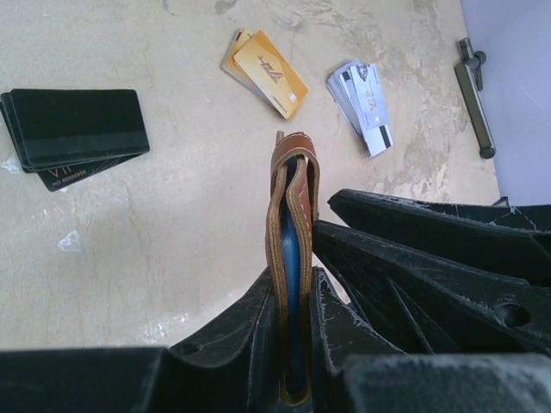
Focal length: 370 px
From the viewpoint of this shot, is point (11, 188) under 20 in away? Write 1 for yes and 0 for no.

1

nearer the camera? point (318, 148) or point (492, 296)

That's point (492, 296).

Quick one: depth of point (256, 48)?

Approximately 15.9 in.

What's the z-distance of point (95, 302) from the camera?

Roughly 12.3 in.

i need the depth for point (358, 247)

About 5.3 in.

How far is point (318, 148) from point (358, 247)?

About 13.4 in apart.

